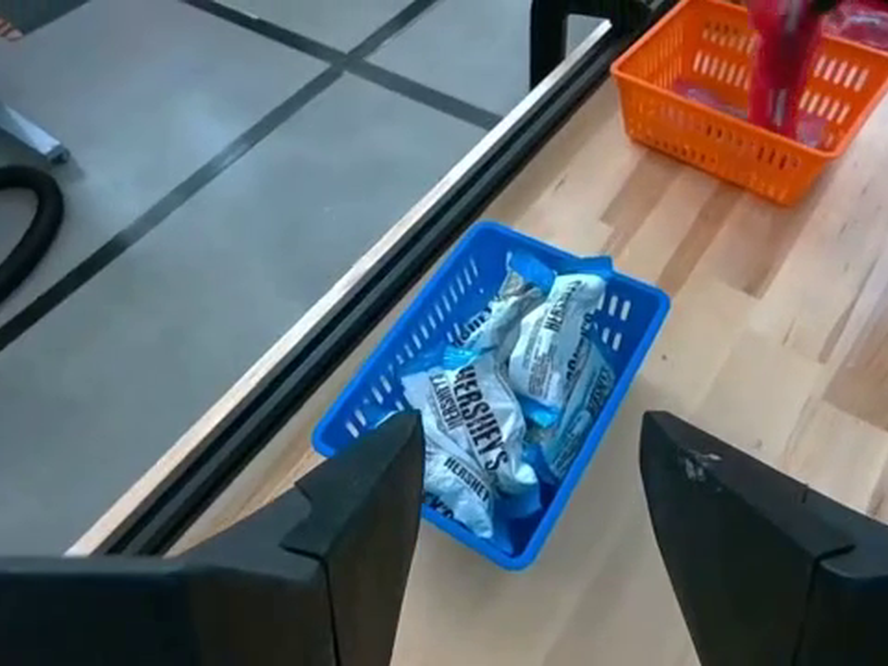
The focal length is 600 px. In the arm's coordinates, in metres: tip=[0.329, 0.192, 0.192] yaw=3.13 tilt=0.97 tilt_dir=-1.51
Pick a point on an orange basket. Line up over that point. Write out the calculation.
Orange basket: at (696, 49)
Spot straight below the gripper: (553, 634)
Error right in the picture ≈ 0.135 m
Error up in the picture ≈ 0.393 m
Picture right, in the arm's axes = (cos(yaw), sin(yaw)) = (cos(3.13), sin(3.13)) = (-1.000, 0.012)
Picture up, in the arm's axes = (-sin(yaw), cos(yaw)) = (-0.012, -1.000)
Move = error right · picture right + error up · picture up = 0.135 · (-1.000, 0.012) + 0.393 · (-0.012, -1.000) = (-0.140, -0.391) m
Target = tip + move = (0.329, 0.192) + (-0.140, -0.391) = (0.189, -0.199) m
Length of the move = √((-0.140)² + (-0.391)²) = 0.415 m
Already lined up (within 0.02 m)? 0.415 ≥ 0.02, so no
